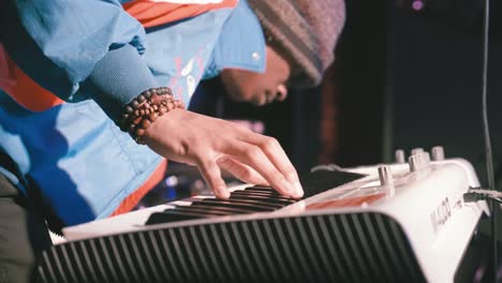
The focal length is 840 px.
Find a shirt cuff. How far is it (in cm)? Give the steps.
Position in the image: (120, 79)
Opposite edges: (101, 106), (138, 54)
Size in the image = sqrt((138 - 101)^2 + (106 - 54)^2) = 64 px
True size: about 7.3 cm
Depth = focal length * true size / size in the image = 840 * 7.3 / 64 = 95.8 cm
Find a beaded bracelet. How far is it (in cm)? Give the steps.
Position in the image: (146, 110)
Opposite edges: (122, 130), (171, 92)
Size in the image = sqrt((171 - 122)^2 + (130 - 92)^2) = 62 px
True size: about 6.8 cm
Depth = focal length * true size / size in the image = 840 * 6.8 / 62 = 92.1 cm
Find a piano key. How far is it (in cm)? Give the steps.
Position in the image: (247, 202)
Opposite edges: (204, 199), (282, 206)
Size in the image = sqrt((282 - 204)^2 + (206 - 199)^2) = 78 px
True size: about 8.2 cm
Depth = focal length * true size / size in the image = 840 * 8.2 / 78 = 88.3 cm
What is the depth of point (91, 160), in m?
1.153
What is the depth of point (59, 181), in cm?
109.3
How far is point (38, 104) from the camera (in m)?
1.084
